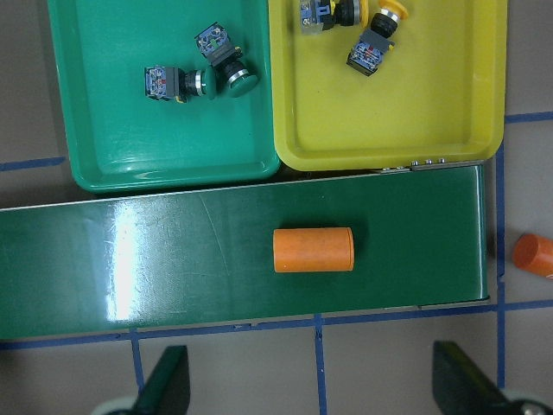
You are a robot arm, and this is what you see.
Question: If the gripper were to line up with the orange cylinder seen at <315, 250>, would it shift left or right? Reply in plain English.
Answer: Hmm, right.

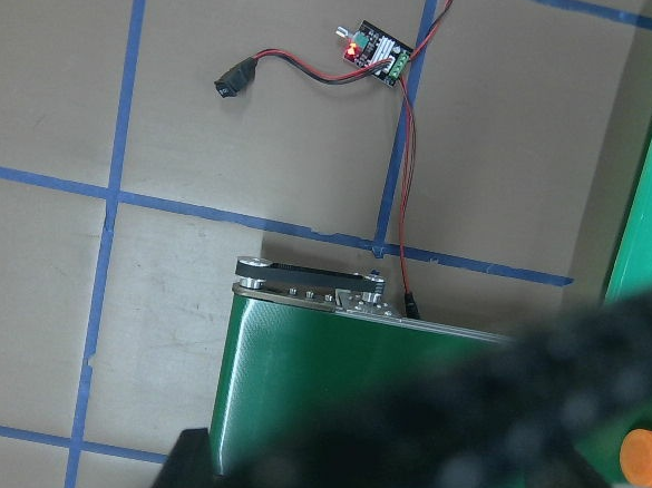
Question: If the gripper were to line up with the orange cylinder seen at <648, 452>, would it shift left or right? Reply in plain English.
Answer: Hmm, right.

